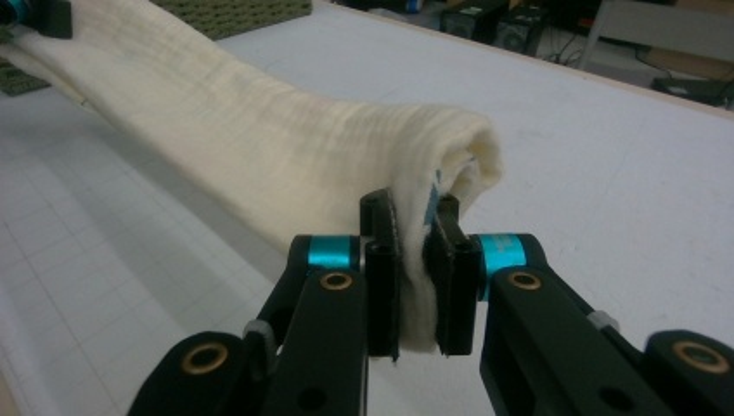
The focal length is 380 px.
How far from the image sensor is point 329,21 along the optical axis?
0.539m

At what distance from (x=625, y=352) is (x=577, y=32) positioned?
2908 millimetres

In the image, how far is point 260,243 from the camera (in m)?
0.221

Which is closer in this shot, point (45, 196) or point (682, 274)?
point (682, 274)

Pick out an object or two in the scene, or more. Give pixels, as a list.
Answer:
- cloth (260, 130)

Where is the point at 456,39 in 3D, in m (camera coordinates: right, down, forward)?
(0.120, -0.225, 0.497)

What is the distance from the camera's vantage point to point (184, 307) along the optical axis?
189 millimetres

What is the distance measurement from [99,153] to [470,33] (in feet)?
5.256

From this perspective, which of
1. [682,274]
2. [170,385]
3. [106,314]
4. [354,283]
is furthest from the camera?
[682,274]

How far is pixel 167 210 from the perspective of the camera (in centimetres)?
24.1

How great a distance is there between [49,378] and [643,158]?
394mm

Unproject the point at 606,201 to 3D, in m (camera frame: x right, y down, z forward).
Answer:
(0.163, -0.005, 0.253)

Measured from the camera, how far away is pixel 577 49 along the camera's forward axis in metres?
2.159

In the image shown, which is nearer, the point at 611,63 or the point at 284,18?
the point at 284,18

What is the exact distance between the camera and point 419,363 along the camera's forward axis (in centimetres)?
17.0

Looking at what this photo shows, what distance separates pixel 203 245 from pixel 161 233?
3.0cm

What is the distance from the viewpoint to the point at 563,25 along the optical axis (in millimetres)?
2394

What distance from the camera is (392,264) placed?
0.256 ft
